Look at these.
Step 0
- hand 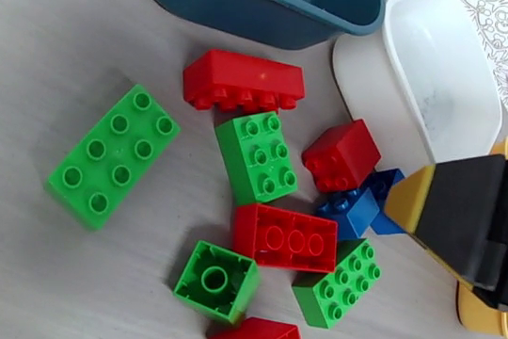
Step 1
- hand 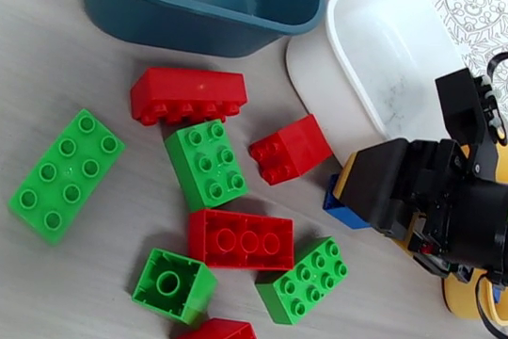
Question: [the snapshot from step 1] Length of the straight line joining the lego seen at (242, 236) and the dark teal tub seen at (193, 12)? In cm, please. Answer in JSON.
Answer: {"estimate_cm": 12.8}

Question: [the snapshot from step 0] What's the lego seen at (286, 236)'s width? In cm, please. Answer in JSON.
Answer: {"estimate_cm": 3.2}

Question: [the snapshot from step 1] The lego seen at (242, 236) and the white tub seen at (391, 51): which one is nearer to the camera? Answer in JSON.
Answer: {"estimate": "lego"}

